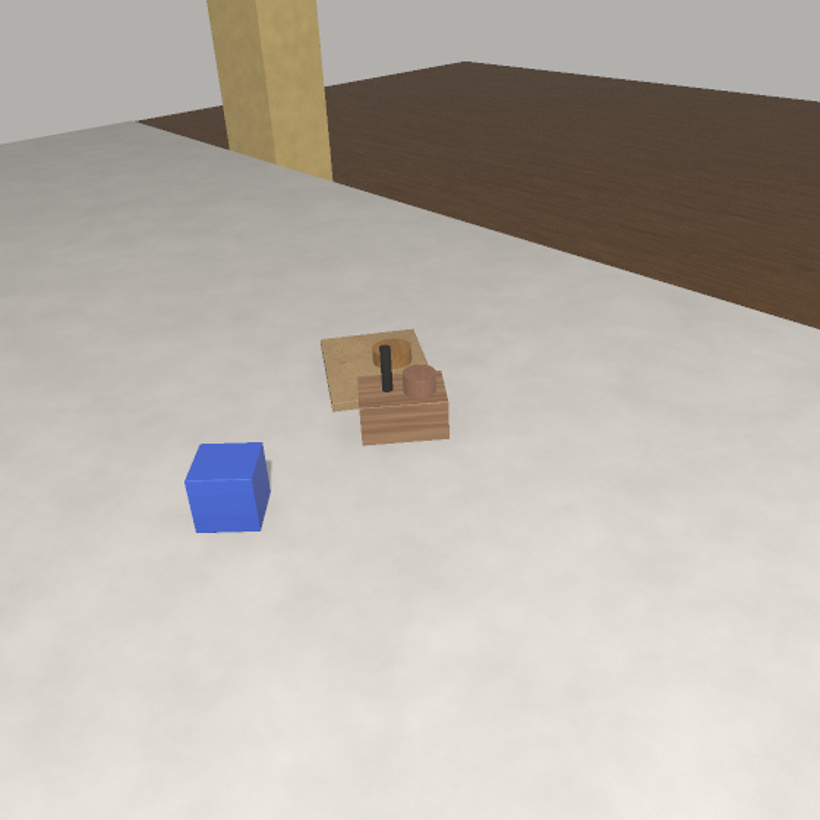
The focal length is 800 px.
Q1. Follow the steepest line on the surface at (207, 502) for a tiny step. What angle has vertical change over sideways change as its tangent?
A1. 90 degrees

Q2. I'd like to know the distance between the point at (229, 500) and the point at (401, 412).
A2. 0.158 metres

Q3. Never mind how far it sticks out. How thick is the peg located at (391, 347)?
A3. 0.037 metres

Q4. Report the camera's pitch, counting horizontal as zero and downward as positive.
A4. 31 degrees

